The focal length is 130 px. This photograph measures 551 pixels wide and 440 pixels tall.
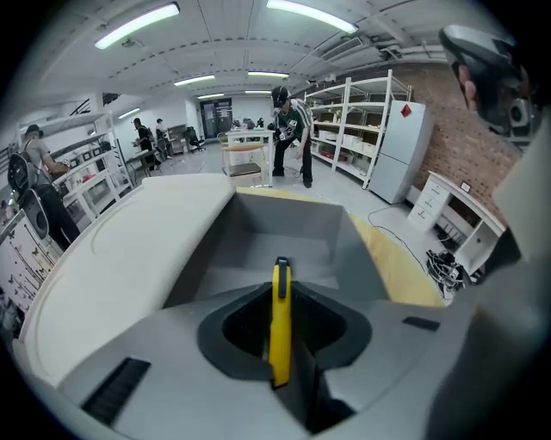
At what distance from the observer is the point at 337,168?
2.998m

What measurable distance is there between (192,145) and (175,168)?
8.058 ft

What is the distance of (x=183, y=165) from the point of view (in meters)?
3.117

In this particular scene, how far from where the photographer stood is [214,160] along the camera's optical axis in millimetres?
3348

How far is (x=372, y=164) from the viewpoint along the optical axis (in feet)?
6.139

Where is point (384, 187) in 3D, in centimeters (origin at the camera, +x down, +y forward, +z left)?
(-53.6, 177.4, -177.1)

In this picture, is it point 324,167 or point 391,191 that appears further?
point 324,167

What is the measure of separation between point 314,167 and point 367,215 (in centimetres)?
189.9

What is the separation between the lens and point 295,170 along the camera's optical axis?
271.0cm

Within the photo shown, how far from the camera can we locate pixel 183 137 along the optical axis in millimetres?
4286

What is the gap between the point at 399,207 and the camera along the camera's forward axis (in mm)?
1737

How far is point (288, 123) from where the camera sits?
5.092ft

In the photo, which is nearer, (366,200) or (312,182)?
(366,200)

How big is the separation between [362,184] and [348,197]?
867 mm

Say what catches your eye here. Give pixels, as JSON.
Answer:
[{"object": "open box", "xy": [283, 224]}]

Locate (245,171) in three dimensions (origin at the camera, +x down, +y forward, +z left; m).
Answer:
(-0.516, 1.313, 0.337)

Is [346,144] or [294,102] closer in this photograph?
[294,102]

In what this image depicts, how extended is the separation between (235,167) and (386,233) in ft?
6.407
